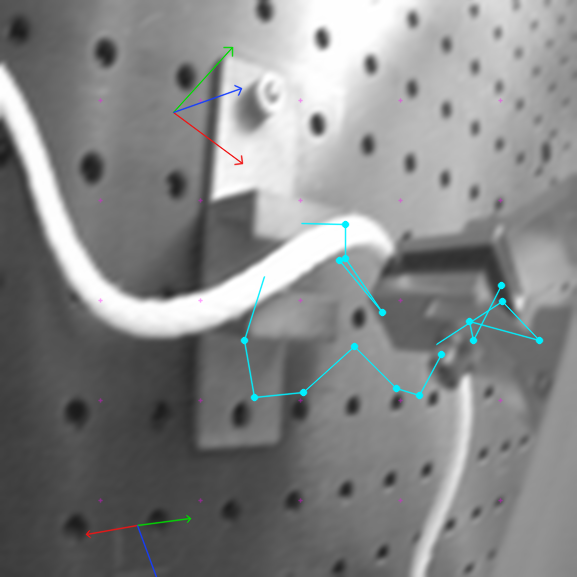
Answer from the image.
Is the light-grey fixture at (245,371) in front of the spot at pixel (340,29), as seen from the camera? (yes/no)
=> Yes
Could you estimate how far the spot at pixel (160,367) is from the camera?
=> About 5.1 inches.
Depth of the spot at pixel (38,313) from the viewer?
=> Maybe 4.3 inches.
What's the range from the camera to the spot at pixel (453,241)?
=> Its depth is about 4.9 inches.
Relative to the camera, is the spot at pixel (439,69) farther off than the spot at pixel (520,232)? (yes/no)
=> Yes
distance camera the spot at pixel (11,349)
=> 4.2 inches from the camera.
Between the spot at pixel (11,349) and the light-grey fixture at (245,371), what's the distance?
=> Close to 2.7 inches.
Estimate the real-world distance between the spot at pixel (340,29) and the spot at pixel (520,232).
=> Close to 3.7 inches.
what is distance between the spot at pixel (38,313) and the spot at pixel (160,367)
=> It's about 1.4 inches.
